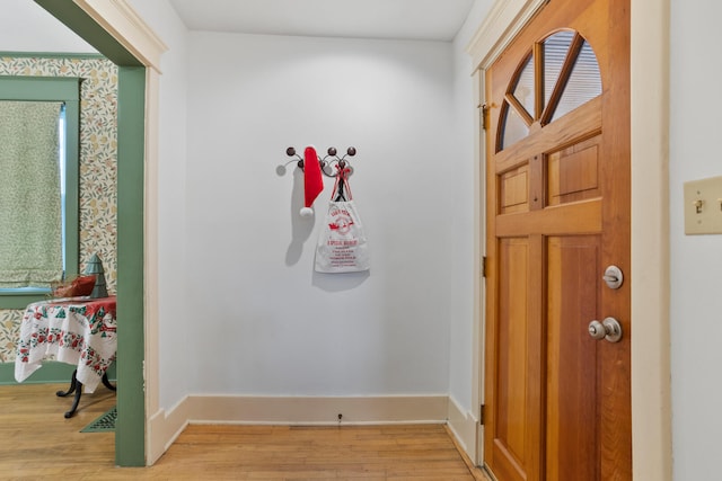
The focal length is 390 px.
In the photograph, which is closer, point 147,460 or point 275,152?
point 147,460

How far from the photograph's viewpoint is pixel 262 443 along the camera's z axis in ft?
7.16

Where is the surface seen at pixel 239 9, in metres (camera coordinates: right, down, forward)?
(-0.68, -1.29, 2.17)

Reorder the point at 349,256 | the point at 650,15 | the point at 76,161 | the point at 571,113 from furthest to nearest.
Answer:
the point at 76,161, the point at 349,256, the point at 571,113, the point at 650,15

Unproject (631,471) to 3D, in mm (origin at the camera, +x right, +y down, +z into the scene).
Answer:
(691, 591, 993)

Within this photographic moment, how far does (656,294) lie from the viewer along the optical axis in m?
0.86

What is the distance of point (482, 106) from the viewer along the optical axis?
201cm

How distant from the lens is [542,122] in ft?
4.71

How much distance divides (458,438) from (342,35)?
8.24 feet

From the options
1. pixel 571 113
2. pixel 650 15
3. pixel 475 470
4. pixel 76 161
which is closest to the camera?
pixel 650 15

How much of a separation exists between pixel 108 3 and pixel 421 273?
2034mm

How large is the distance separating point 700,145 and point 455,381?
6.27ft

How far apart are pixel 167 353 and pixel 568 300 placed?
200cm

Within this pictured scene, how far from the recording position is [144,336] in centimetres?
195

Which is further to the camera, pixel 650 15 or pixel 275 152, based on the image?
pixel 275 152

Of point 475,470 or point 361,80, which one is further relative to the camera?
point 361,80

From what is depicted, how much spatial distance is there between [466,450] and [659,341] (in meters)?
1.54

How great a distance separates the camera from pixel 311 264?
2434mm

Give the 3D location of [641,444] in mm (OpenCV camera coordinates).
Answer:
(658, 479, 911)

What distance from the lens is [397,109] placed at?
2.46 meters

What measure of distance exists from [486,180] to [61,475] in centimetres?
253

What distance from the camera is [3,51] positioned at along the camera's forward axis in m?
2.97

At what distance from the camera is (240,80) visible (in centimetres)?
241
